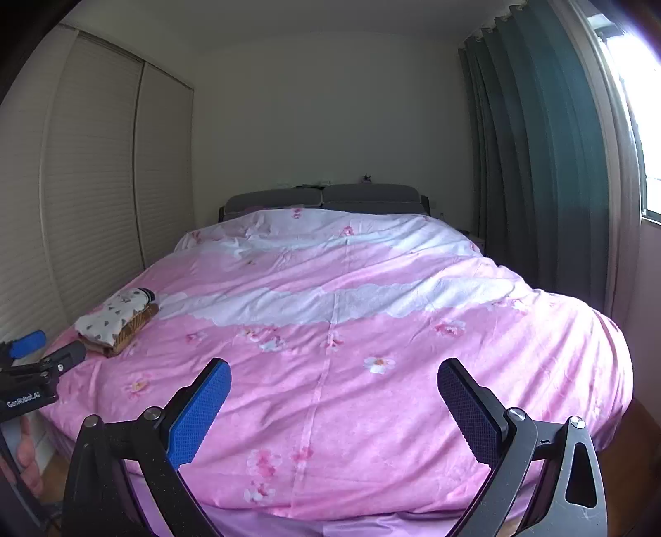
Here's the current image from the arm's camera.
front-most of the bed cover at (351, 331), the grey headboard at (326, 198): The bed cover.
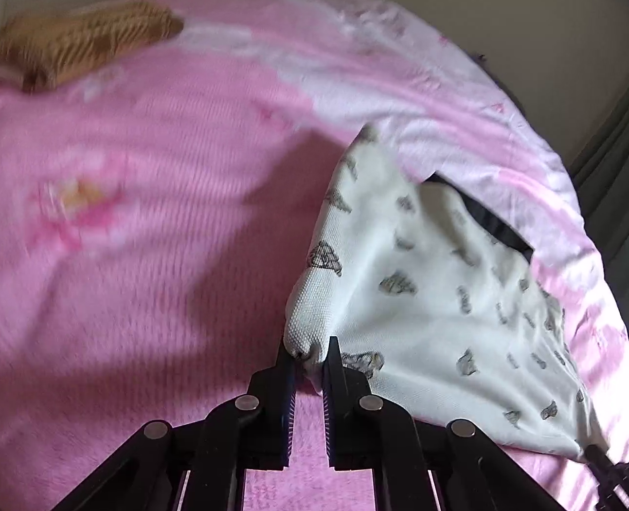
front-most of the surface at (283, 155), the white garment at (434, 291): The white garment at (434, 291).
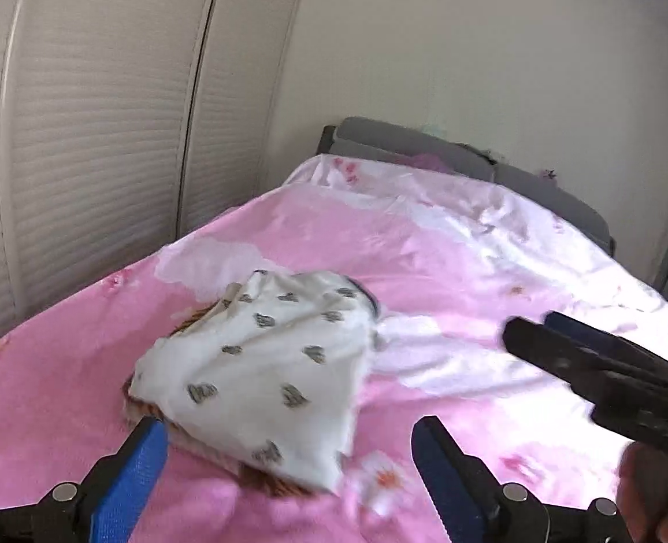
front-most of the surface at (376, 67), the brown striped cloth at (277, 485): The brown striped cloth at (277, 485).
